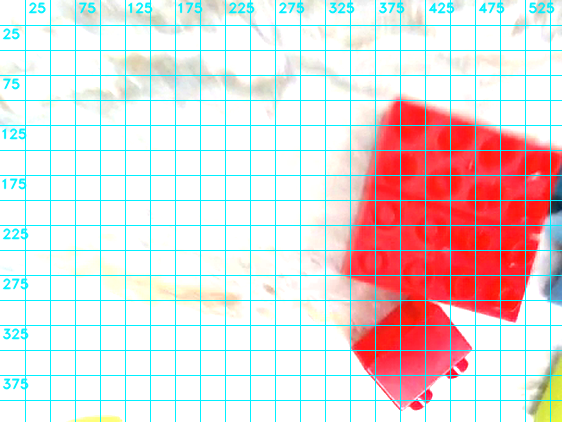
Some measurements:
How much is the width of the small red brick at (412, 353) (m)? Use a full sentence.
The breadth of the small red brick at (412, 353) is about 0.032 meters.
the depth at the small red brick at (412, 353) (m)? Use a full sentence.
The camera is separated from the small red brick at (412, 353) by 0.153 meters.
